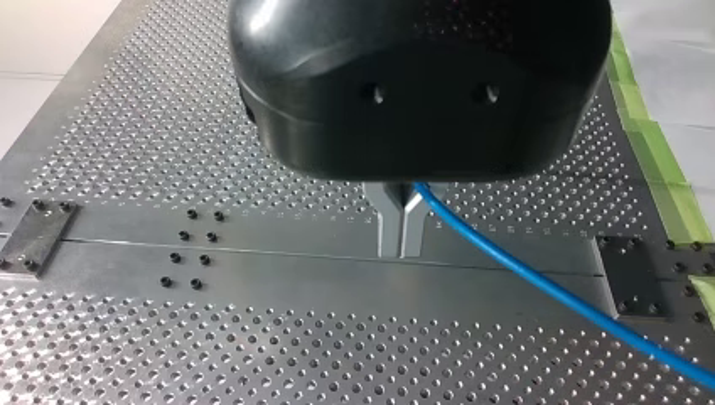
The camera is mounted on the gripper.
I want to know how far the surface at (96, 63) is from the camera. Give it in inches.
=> 30.0 inches
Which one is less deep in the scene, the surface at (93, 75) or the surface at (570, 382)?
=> The surface at (570, 382)
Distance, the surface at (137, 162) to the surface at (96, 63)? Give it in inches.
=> 9.5 inches
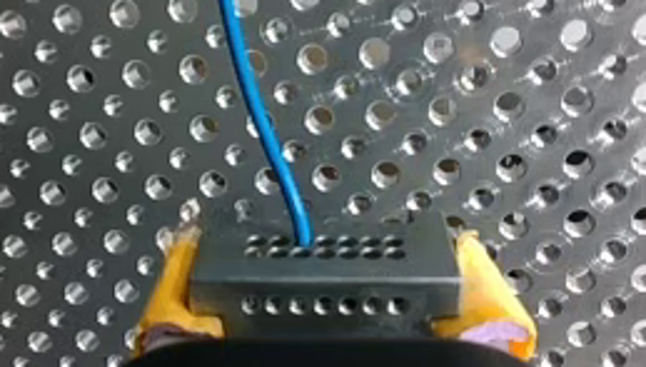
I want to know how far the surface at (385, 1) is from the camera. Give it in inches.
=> 9.0 inches
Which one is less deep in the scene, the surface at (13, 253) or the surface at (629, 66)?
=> The surface at (629, 66)
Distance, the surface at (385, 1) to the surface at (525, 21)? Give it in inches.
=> 1.7 inches
